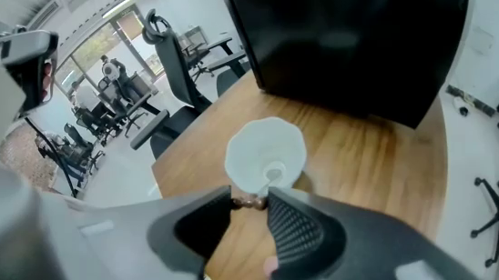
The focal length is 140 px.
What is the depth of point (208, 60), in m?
3.172
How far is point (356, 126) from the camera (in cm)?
22.3
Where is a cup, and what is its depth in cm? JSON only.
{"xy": [260, 150], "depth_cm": 19.3}
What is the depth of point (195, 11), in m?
2.657
